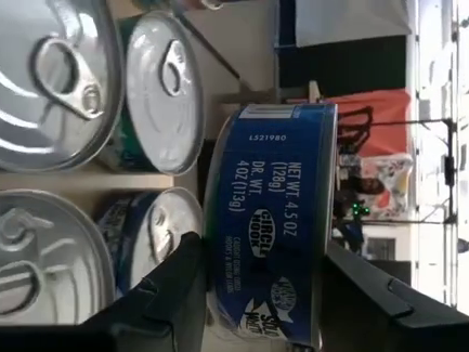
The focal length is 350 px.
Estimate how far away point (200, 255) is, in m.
0.090
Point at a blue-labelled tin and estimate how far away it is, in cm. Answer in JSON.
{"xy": [146, 220], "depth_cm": 16.7}
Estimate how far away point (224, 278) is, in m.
0.099
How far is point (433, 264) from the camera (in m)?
4.122
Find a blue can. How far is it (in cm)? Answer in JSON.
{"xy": [269, 191], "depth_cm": 9.5}
